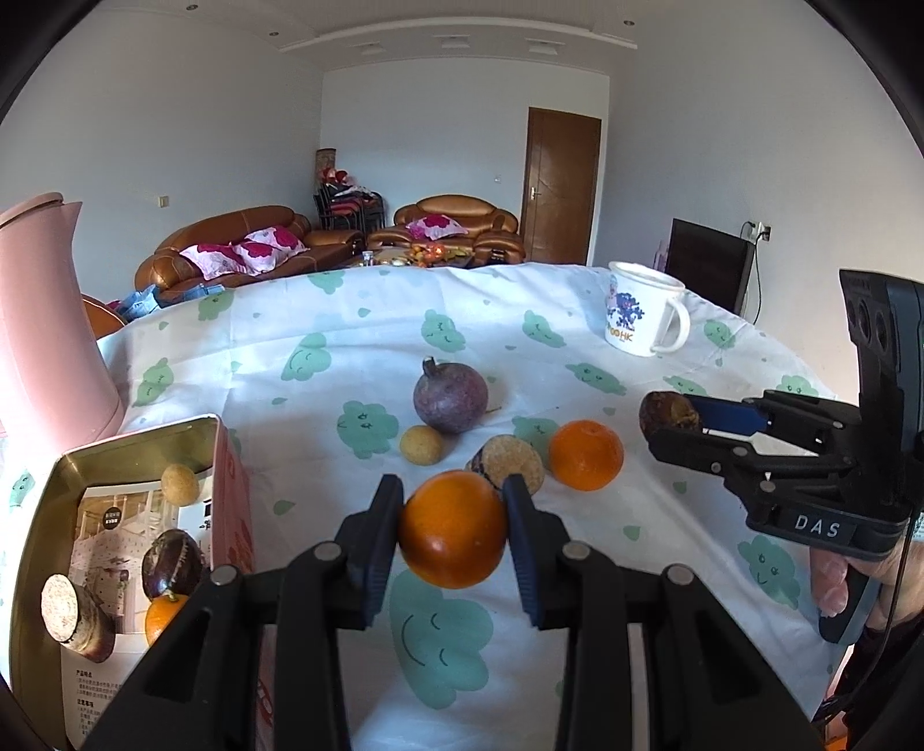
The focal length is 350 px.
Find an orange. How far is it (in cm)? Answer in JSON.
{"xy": [452, 529], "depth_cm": 9.5}
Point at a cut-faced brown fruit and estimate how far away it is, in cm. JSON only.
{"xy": [511, 463], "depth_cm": 17.7}
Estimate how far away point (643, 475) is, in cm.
21.6
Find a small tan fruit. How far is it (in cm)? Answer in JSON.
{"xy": [422, 445], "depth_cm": 21.4}
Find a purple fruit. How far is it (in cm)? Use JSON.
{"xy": [451, 397], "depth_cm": 22.8}
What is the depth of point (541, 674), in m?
0.113
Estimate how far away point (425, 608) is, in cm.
14.0
